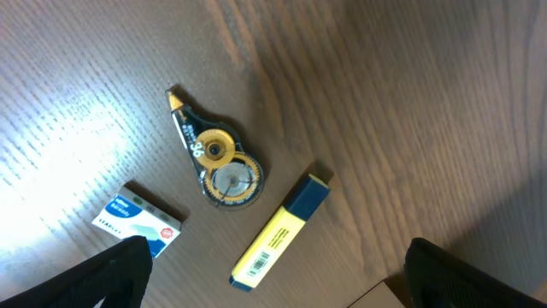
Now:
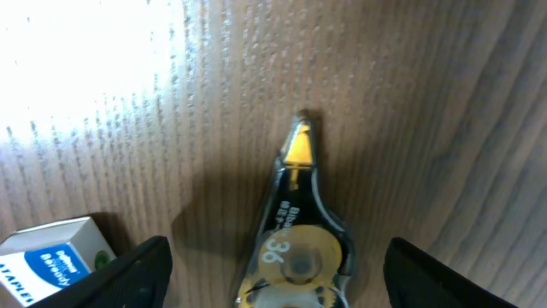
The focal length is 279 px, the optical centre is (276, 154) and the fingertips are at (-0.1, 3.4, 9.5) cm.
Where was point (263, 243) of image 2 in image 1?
[189, 148]
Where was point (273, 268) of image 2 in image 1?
[203, 157]
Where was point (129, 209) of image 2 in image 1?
[136, 174]
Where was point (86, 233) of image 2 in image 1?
[124, 190]
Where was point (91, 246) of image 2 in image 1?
[129, 195]
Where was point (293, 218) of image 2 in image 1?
[192, 130]
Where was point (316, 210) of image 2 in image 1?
[199, 122]
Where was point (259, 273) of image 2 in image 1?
[198, 163]
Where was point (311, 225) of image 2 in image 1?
[203, 129]
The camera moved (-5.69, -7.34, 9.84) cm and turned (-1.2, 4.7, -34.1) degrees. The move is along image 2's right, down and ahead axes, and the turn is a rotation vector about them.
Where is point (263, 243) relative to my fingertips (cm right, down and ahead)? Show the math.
In image 1: (189, 148)
Lens distortion: small
Without the rotation = (189, 148) rotated by (1.2, -4.7, 34.1) degrees = (185, 86)
Disparity in y = 86 - 243 = -157 px
Pixels from centre = 86 - 154 = -68 px
Depth = (focal length · move down - pixels from centre · move ahead) / disparity = (279 · (-7.34) - (-68) · 9.84) / (-157) = (-2047.86 - (-669.12)) / (-157) = -1378.74 / (-157) = 8.8 cm
Right of the camera = (x - centre x) · depth / focal length = (263 - 276) · 8.8 / 279 = -0.4 cm
Down from the camera = (y - centre y) · depth / focal length = (243 - 154) · 8.8 / 279 = 2.8 cm
Offset = (right, down, depth) - fingertips = (-0.4, 2.8, 8.8) - (-0.1, 3.4, 9.5) = (-0.3, -0.6, -0.7) cm
Between the fingers? yes
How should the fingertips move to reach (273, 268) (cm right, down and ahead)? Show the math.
In image 1: (203, 157)
Lens distortion: small
Without the rotation = (203, 157) rotated by (1.2, -4.7, 34.1) degrees = (192, 102)
Disparity in y = 102 - 268 = -166 px
Pixels from centre = 102 - 154 = -52 px
Depth = (focal length · move down - pixels from centre · move ahead) / disparity = (279 · (-7.34) - (-52) · 9.84) / (-166) = (-2047.86 - (-511.68)) / (-166) = -1536.18 / (-166) = 9.3 cm
Right of the camera = (x - centre x) · depth / focal length = (273 - 276) · 9.3 / 279 = -0.1 cm
Down from the camera = (y - centre y) · depth / focal length = (268 - 154) · 9.3 / 279 = 3.8 cm
Offset = (right, down, depth) - fingertips = (-0.1, 3.8, 9.3) - (-0.1, 3.4, 9.5) = (0.0, 0.4, -0.2) cm
Between the fingers? yes
